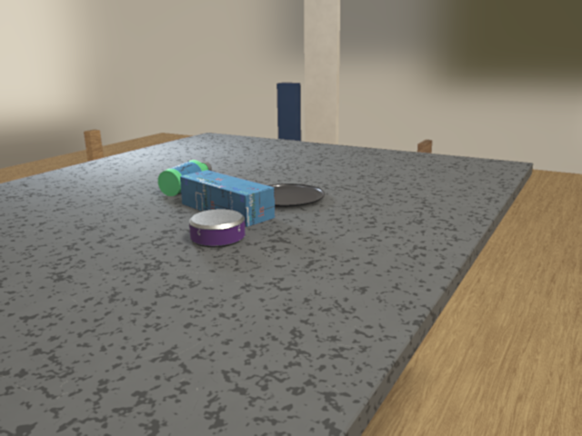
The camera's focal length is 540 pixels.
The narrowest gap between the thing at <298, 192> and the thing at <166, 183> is 12.5 cm.
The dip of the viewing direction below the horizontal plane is 19 deg.
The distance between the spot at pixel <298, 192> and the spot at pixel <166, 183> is 26.0 cm.
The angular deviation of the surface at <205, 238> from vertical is 0 deg.
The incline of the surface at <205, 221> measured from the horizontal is 1 deg.
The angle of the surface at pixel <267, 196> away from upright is 0 deg.
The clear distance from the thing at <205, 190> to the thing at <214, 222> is 2.2 cm.
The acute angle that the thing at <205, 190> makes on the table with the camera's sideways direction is 45 deg.
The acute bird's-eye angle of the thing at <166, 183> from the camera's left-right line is 66 deg.
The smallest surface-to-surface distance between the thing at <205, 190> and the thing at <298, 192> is 2.4 cm.
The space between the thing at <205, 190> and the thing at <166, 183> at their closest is 4.0 cm.
